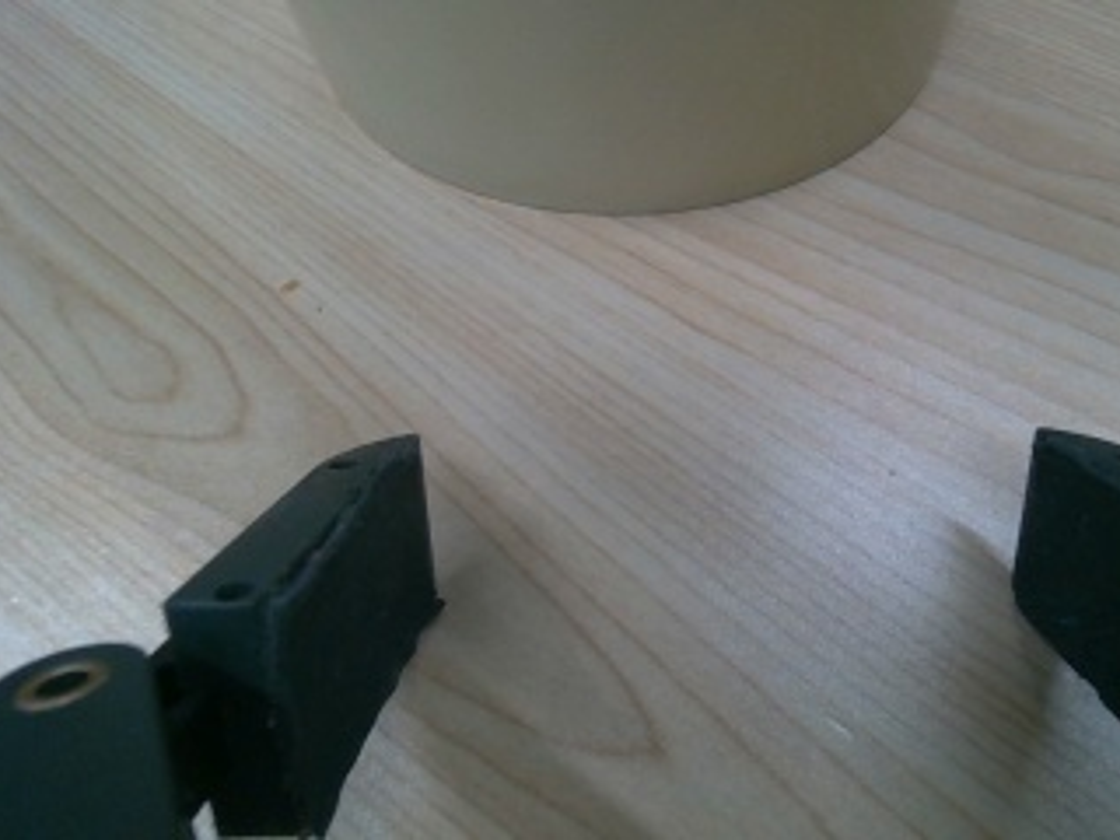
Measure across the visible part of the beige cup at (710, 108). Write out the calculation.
True span ≈ 10.6 cm
Edges: (344, 108), (908, 108)
Span in pixels = 908 − 344 = 564 px
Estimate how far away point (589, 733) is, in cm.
9.3
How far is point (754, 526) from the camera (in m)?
0.11
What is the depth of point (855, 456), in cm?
11.2
